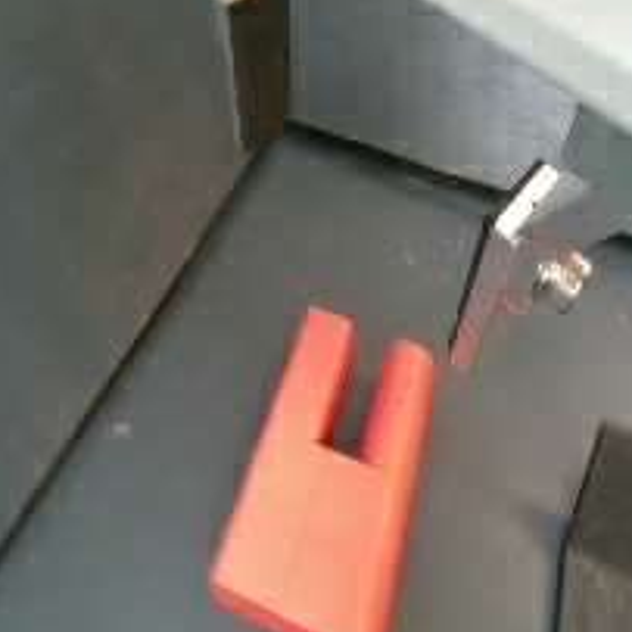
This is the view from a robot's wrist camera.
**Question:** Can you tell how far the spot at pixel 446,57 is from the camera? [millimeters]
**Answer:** Approx. 291 mm.

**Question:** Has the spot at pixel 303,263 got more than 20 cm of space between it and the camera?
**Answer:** Yes.

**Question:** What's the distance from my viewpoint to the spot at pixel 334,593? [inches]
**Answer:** Approx. 6.6 in.

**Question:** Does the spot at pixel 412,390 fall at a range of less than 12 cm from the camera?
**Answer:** No.

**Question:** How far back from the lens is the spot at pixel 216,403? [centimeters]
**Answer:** Approx. 23.2 cm.

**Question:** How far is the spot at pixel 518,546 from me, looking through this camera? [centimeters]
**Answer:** Approx. 19.7 cm.

